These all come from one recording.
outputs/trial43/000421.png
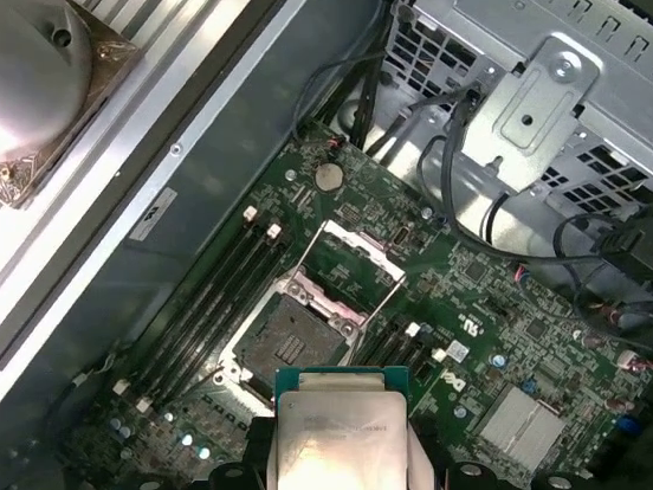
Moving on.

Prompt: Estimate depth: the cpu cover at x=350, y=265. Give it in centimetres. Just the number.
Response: 33.4

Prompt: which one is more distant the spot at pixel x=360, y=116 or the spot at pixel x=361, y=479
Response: spot at pixel x=360, y=116

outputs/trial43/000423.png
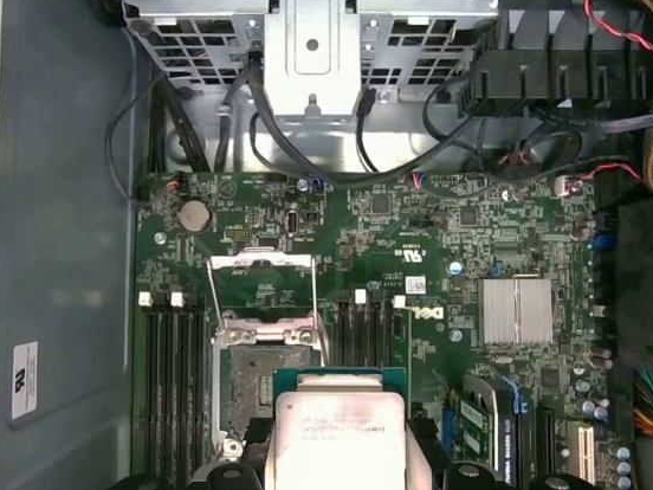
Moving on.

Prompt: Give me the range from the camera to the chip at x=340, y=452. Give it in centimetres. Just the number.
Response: 14.9

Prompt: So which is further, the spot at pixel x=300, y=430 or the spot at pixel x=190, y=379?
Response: spot at pixel x=190, y=379

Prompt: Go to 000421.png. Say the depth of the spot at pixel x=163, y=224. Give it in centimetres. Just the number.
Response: 24.1

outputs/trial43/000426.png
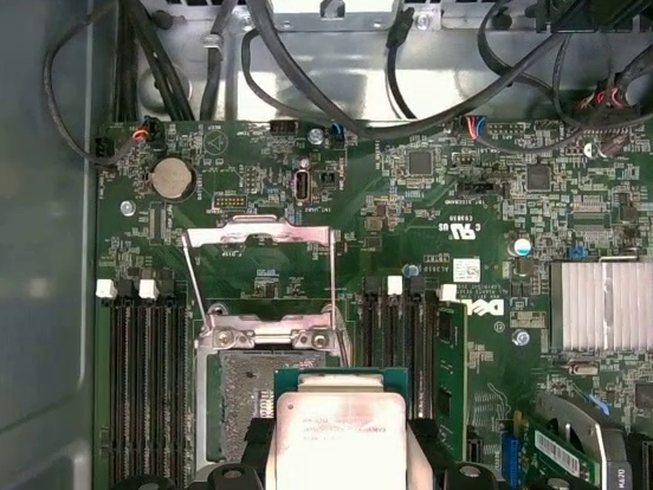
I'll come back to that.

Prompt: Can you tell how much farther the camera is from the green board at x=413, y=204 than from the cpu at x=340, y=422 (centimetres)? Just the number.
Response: 8.4

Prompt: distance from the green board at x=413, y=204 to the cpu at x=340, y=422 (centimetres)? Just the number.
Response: 12.0

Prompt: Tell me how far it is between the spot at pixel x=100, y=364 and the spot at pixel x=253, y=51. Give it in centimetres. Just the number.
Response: 18.0

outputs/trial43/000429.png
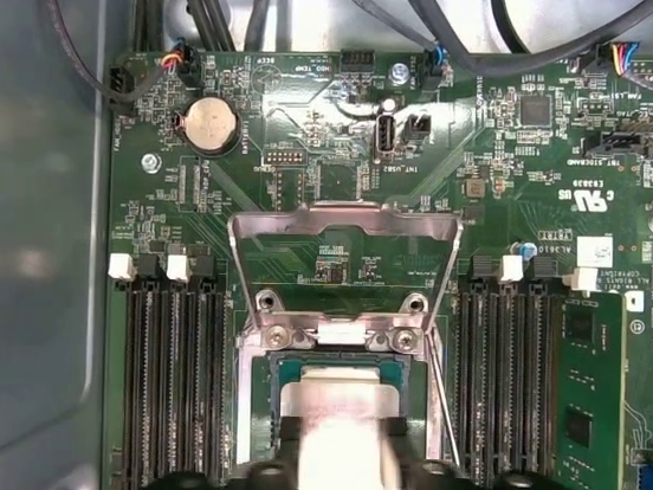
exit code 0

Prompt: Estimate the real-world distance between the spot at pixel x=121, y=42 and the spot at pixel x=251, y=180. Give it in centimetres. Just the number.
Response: 7.9

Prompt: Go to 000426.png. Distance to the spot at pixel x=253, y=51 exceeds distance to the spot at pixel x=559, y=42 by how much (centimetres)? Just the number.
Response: 3.7

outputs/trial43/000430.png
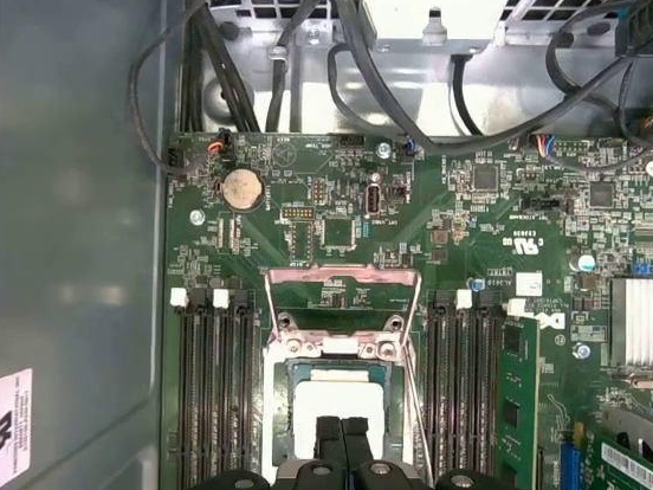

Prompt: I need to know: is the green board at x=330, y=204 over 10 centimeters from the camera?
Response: Yes

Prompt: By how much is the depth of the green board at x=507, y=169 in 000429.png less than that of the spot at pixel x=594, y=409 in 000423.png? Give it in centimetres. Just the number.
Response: 12.0

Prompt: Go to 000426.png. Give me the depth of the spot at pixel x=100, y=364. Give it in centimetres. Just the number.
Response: 22.7

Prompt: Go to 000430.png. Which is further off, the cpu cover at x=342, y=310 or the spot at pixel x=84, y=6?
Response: cpu cover at x=342, y=310

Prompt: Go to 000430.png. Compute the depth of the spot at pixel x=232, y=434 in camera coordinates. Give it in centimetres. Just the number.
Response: 23.3

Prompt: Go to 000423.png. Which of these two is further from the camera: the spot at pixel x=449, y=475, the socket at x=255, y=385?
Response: socket at x=255, y=385

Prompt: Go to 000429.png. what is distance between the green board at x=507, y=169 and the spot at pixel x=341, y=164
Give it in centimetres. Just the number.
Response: 6.3

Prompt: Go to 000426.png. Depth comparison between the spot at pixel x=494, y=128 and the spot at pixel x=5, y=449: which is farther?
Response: spot at pixel x=494, y=128

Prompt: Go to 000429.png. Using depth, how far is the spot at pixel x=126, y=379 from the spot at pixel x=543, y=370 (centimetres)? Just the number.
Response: 15.5

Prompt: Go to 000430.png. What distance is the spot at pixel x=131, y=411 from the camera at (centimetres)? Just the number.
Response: 20.5

